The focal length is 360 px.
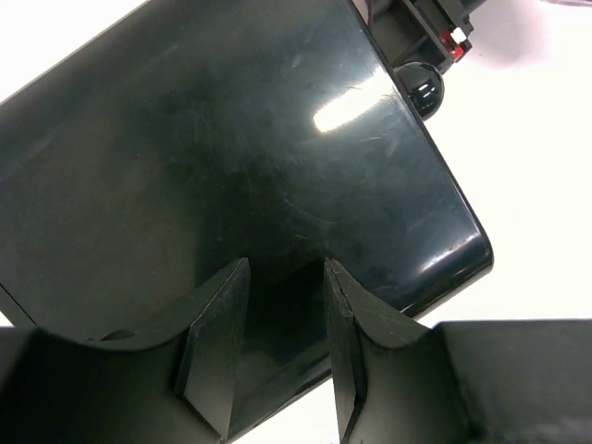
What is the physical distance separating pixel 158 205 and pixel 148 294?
0.125ft

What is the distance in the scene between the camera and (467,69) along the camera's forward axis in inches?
12.87

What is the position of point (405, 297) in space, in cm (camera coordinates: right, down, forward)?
(4.8, 3.4, 16.4)

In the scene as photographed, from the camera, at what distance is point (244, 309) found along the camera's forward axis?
5.64 inches

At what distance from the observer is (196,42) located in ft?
0.458

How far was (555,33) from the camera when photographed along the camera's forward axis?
1.074 feet

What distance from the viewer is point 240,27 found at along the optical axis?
14.0cm

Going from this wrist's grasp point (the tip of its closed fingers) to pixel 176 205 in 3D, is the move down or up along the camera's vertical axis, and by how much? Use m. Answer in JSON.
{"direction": "up", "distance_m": 0.025}

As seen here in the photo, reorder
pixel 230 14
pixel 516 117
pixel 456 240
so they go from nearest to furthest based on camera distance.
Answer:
pixel 230 14 → pixel 456 240 → pixel 516 117

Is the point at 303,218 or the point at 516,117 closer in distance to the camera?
the point at 303,218

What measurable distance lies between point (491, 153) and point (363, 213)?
0.818 feet

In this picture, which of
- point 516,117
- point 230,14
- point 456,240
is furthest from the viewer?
point 516,117

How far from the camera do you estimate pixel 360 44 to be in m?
0.144

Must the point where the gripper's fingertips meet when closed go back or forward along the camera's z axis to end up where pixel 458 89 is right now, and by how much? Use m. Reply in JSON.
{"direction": "forward", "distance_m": 0.180}

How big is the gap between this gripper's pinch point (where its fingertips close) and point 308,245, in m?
0.015

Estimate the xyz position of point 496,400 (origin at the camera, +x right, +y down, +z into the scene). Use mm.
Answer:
(17, 15, 30)

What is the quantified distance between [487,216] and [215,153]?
29.8 centimetres

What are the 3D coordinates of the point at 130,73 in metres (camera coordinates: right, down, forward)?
(-0.066, -0.058, 0.140)

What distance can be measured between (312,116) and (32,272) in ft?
0.429

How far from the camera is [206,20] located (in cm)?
13.9

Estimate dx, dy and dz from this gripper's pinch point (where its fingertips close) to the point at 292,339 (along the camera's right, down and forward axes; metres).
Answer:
(0.004, 0.034, 0.013)

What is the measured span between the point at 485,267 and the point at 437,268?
2.8 centimetres

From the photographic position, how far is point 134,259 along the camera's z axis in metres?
0.149

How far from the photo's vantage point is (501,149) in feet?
1.118

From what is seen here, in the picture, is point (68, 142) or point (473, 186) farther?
point (473, 186)

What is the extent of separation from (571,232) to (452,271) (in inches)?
10.98
